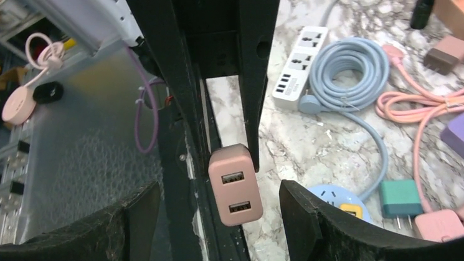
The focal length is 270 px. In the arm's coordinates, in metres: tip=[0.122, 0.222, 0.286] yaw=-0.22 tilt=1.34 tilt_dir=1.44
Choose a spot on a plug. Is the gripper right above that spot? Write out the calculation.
Plug: pixel (232, 170)
Where the gripper would land: (222, 186)
Offset right in the image ~ 0.006 m
Offset up in the image ~ 0.008 m
Image right, in the arm's axes = (cos(yaw), sin(yaw)) = (cos(-0.22), sin(-0.22)) = (0.976, -0.218)
Image up, in the arm's axes = (-sin(yaw), cos(yaw)) = (0.218, 0.976)
Move = offset right * image right + offset up * image up = 0.006 * (0.976, -0.218) + 0.008 * (0.218, 0.976) = (0.008, 0.006) m
Goal = tip + move = (0.122, 0.222) + (0.008, 0.006) = (0.130, 0.228) m
Length of the move = sqrt(0.008**2 + 0.006**2) = 0.010 m
Lined up (within 0.02 m)? 0.010 < 0.02, so yes
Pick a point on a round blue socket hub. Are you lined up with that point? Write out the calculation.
Round blue socket hub: pixel (332, 193)
Where the gripper would land: (222, 186)
Offset right in the image ~ 0.062 m
Offset up in the image ~ 0.057 m, after correcting for the viewing angle (in raw pixels, the point is below the landing spot)
Image right, in the arm's axes = (cos(yaw), sin(yaw)) = (cos(-0.22), sin(-0.22)) = (0.976, -0.218)
Image up, in the arm's axes = (-sin(yaw), cos(yaw)) = (0.218, 0.976)
Move = offset right * image right + offset up * image up = 0.062 * (0.976, -0.218) + 0.057 * (0.218, 0.976) = (0.073, 0.042) m
Goal = tip + move = (0.122, 0.222) + (0.073, 0.042) = (0.195, 0.264) m
Length of the move = sqrt(0.073**2 + 0.042**2) = 0.084 m
Lined up (within 0.02 m)? 0.084 >= 0.02, so no
